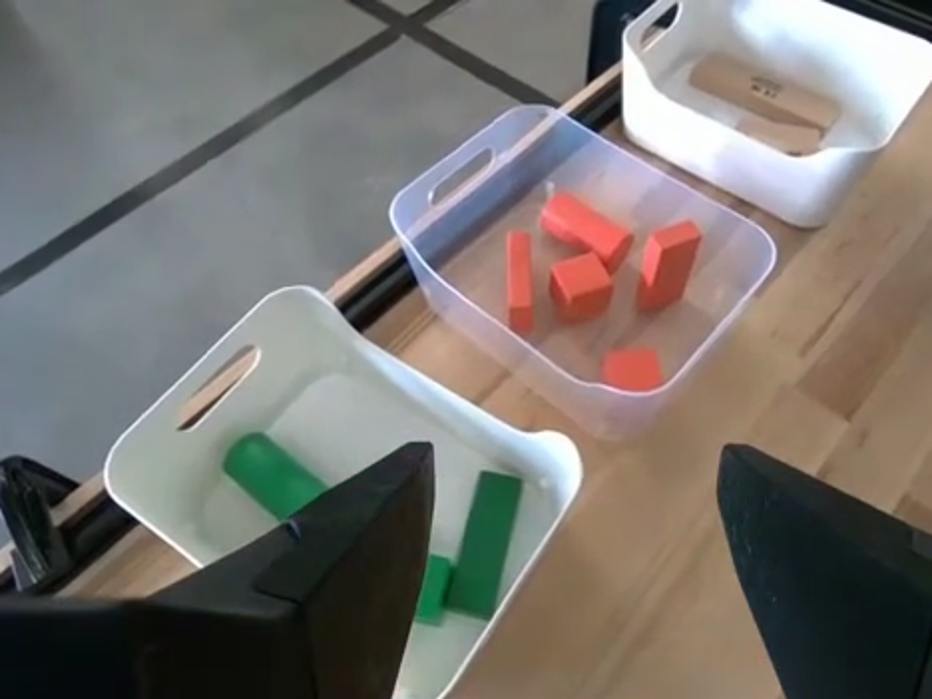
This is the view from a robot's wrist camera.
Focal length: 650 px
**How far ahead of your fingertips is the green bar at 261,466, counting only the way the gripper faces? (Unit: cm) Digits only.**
21.6

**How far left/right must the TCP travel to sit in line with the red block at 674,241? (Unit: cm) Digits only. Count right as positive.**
+7.4

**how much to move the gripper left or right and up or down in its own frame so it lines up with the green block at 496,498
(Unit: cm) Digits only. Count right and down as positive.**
(-2.9, +13.4)

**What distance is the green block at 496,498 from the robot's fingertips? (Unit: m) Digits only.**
0.250

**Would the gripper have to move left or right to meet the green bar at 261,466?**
left

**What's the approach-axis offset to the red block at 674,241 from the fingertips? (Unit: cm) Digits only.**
29.0

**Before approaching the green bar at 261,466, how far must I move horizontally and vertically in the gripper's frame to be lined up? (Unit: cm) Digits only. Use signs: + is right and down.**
(-15.9, +11.8)

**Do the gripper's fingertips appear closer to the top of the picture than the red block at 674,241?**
no

